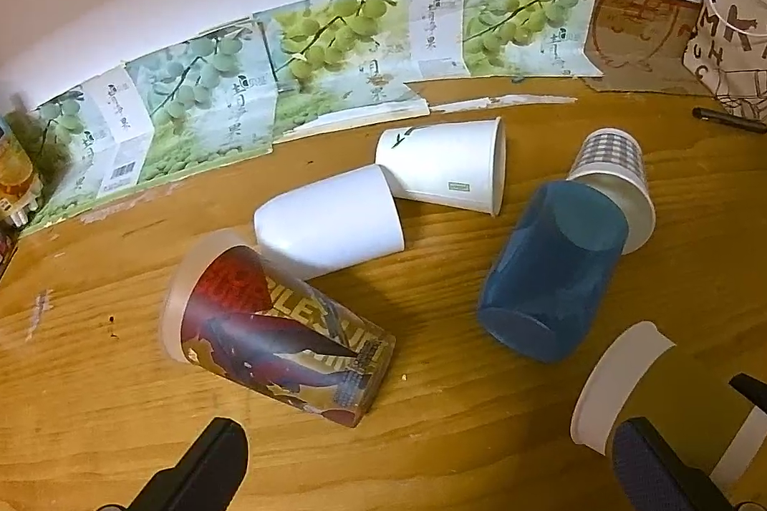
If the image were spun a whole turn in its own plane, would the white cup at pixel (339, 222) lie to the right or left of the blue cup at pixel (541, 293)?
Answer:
Left.
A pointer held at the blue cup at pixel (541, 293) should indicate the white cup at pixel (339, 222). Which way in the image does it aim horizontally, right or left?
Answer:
Left.
